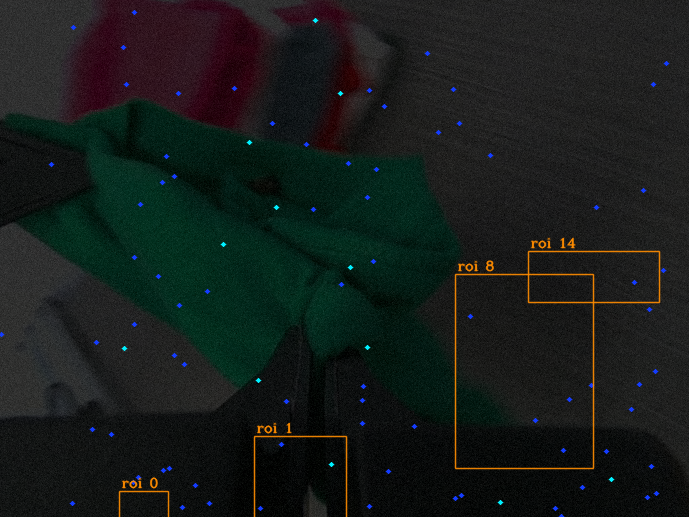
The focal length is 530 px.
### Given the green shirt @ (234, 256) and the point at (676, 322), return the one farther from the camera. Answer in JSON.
{"result": "point at (676, 322)"}

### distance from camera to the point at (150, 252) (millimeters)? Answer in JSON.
{"result_mm": 182}

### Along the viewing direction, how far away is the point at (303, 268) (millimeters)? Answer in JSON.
{"result_mm": 143}

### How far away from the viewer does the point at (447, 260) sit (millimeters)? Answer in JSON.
{"result_mm": 145}

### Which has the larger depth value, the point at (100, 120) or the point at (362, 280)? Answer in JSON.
{"result": "point at (100, 120)"}

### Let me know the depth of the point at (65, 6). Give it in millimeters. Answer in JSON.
{"result_mm": 582}

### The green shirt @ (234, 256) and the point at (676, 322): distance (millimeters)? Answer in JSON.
{"result_mm": 258}

